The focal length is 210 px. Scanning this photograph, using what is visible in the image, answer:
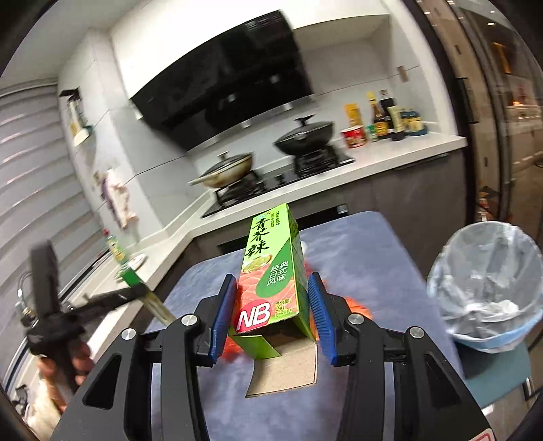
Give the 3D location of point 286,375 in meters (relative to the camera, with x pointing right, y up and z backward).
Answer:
(0.007, -0.074, -0.087)

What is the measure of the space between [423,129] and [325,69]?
26.62 inches

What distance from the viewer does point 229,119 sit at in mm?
1134

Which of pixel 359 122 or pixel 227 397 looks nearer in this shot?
pixel 227 397

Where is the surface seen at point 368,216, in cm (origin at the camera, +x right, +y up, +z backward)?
(25.5, 3.0, -52.3)

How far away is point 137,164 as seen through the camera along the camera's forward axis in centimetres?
84.2

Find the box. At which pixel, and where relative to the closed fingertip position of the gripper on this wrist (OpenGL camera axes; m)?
(272, 268), offset (-0.002, 0.013, 0.006)

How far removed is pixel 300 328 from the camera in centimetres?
9.7

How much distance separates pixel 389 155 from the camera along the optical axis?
707 mm

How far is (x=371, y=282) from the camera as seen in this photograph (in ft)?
1.100

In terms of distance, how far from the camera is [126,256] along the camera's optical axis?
37.91 inches

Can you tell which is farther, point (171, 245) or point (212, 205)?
point (212, 205)

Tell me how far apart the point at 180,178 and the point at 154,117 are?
0.415m

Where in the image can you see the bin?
(489, 285)

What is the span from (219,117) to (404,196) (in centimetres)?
109.4

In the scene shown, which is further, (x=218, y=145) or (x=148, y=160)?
(x=218, y=145)

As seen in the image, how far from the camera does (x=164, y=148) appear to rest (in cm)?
107.6

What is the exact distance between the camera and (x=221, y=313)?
0.280ft

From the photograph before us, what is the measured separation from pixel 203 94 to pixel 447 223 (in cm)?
139.8
